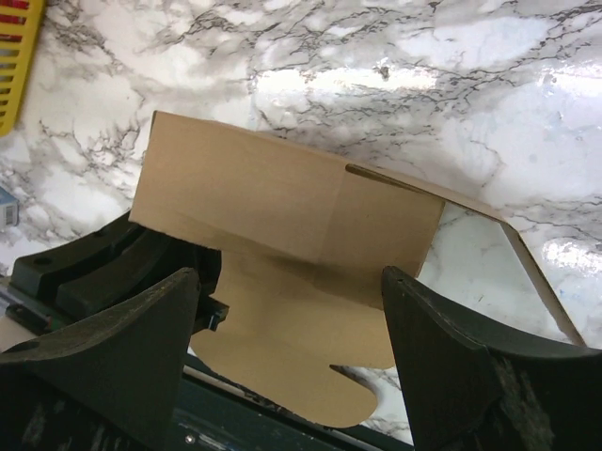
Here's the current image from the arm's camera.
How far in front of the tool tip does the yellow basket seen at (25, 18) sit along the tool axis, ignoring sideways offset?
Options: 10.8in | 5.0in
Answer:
10.8in
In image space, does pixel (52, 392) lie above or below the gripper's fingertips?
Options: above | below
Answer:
below
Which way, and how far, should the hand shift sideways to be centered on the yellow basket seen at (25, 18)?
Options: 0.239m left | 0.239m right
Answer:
0.239m left
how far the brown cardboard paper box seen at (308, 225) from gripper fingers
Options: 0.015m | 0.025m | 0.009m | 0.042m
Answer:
0.025m
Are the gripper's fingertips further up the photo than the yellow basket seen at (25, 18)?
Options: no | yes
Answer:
no
